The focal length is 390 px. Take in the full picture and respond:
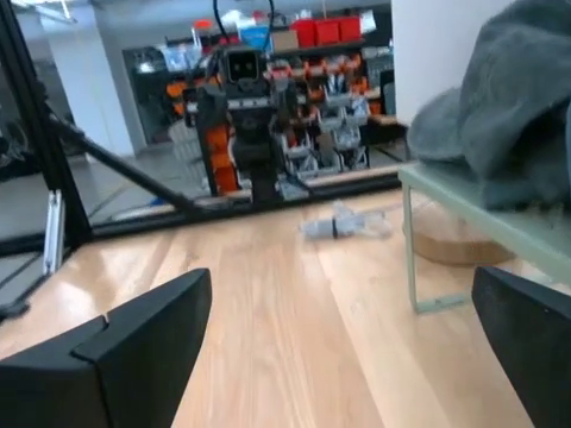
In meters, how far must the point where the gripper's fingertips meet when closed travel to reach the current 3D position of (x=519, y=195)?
0.16

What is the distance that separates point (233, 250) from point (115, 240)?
0.901 ft

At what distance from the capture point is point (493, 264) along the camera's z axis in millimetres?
461

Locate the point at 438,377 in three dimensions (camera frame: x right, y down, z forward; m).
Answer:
(0.123, 0.132, 0.302)

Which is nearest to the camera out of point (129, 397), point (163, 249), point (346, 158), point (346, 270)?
point (129, 397)

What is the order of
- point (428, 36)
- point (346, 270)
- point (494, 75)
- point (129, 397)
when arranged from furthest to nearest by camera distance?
1. point (346, 270)
2. point (428, 36)
3. point (494, 75)
4. point (129, 397)

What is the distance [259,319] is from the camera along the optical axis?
419mm

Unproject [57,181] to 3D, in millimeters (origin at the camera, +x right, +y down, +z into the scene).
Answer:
(-416, -60, 721)

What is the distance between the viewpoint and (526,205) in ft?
0.72

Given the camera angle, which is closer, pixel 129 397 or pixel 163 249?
pixel 129 397

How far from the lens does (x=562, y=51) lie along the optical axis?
0.20 m

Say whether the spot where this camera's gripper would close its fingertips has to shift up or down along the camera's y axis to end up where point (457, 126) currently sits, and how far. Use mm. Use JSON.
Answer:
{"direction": "up", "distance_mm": 80}

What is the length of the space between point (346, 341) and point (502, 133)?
0.23 m

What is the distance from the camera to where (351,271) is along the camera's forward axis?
0.48 meters

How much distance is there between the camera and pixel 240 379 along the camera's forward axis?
0.34 meters

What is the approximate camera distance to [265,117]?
57.3 cm

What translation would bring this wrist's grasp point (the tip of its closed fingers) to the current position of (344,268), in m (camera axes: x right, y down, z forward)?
(0.061, 0.051, 0.386)

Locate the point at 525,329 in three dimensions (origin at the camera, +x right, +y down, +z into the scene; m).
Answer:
(0.053, 0.026, 0.082)

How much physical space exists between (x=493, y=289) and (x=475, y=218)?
15.5cm

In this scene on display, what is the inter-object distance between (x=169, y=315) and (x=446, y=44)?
39.5 centimetres

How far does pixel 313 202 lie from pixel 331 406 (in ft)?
1.68

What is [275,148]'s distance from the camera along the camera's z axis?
722 mm

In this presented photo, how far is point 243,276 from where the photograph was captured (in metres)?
0.52

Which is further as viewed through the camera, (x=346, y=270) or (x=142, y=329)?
(x=346, y=270)

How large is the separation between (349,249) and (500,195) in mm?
333

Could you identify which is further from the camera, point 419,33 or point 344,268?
point 344,268

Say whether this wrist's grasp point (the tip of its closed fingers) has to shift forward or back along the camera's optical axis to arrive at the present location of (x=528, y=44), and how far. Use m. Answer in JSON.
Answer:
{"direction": "forward", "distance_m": 0.099}
